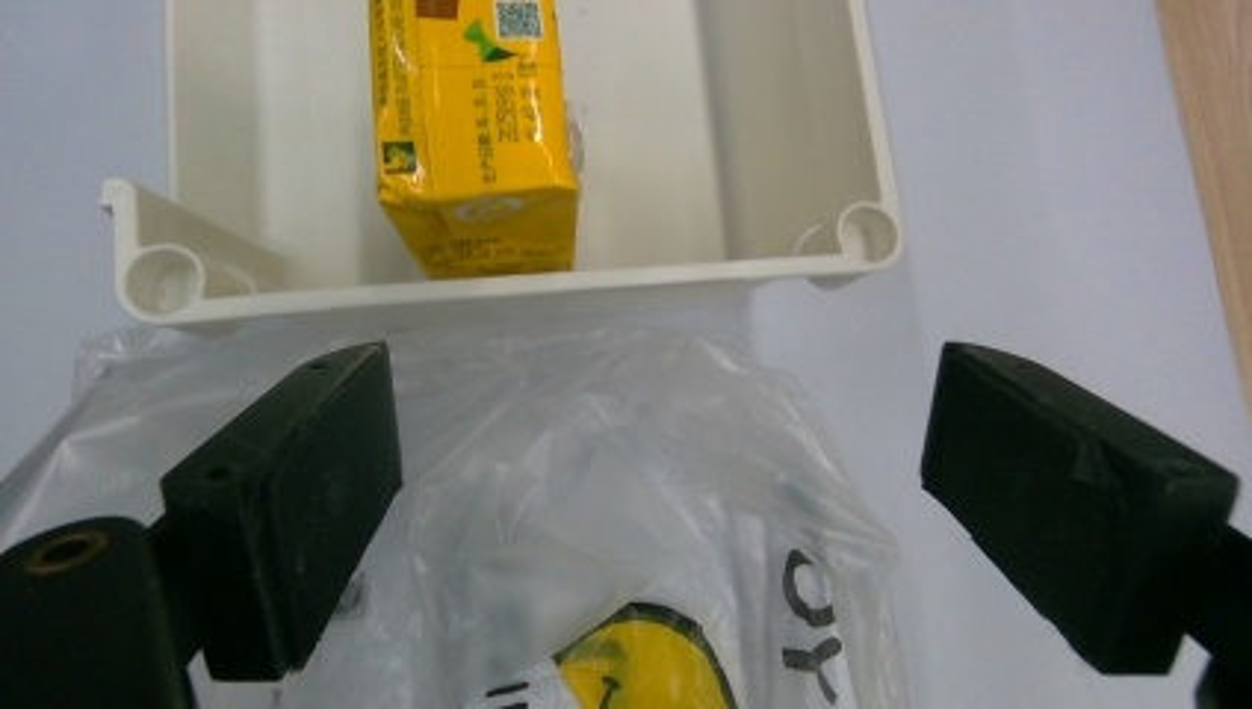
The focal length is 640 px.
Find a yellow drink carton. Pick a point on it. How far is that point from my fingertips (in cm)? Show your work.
Where the fingertips would meet: pixel (675, 391), depth ≈ 11.2 cm
Yellow drink carton: pixel (470, 134), depth ≈ 12.8 cm
Forward = object depth - fingertip depth = 12.8 - 11.2 = 1.6 cm
Right of the fingertips ≈ -3.9 cm
Down from the fingertips ≈ -5.0 cm
Distance = √(forward² + right² + down²) = √(1.6² + (-3.9)² + (-5.0)²) = 6.5 cm
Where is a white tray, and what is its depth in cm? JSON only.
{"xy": [724, 87], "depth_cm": 25.1}
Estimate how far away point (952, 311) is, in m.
0.254
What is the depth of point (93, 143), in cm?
22.6
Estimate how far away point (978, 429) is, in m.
0.084
